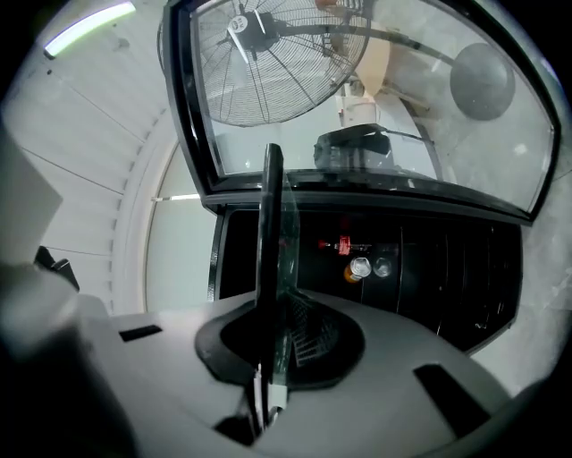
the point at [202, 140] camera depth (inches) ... 6.6
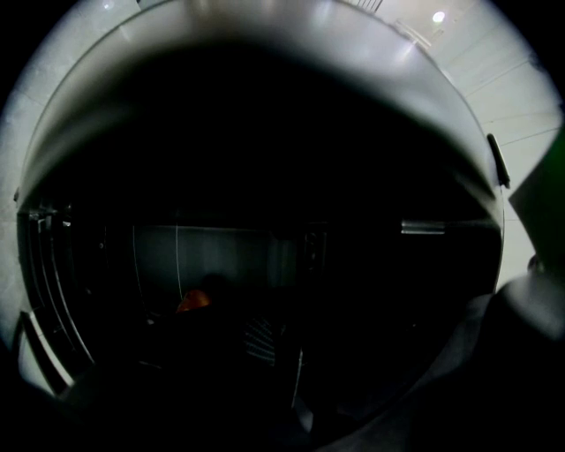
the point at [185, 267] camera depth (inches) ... 9.5
